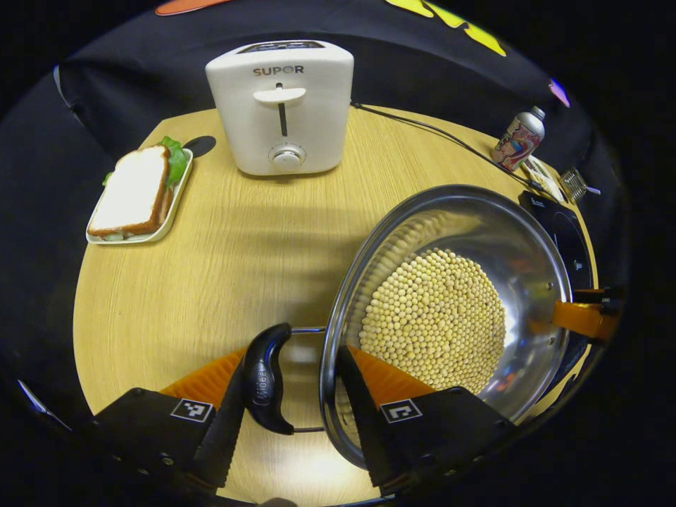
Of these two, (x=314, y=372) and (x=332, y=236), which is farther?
(x=332, y=236)

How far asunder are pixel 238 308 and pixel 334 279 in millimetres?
82

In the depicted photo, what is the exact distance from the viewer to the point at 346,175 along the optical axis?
22.8cm

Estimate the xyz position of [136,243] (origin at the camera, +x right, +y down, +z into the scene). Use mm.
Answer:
(-200, -14, 160)

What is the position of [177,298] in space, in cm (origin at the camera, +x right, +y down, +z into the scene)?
(-13.3, 4.4, 15.1)

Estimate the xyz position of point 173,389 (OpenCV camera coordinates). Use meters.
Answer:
(-0.072, 0.072, 0.064)

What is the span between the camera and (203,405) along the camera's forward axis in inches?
2.20

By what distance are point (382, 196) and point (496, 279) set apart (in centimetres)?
16.1

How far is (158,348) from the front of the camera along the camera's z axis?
0.426 ft

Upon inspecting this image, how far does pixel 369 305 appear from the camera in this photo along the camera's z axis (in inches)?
6.93

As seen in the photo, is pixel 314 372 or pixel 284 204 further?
pixel 284 204

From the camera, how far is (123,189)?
0.142 metres

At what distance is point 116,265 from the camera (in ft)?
0.483

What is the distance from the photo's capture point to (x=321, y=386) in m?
0.096

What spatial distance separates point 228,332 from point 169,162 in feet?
0.706

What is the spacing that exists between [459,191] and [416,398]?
0.146 metres

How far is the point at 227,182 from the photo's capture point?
203 mm

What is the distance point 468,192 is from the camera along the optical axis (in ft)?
0.466

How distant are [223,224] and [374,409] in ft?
0.640

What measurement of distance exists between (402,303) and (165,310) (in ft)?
0.666

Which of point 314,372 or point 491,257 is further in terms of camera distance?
point 491,257
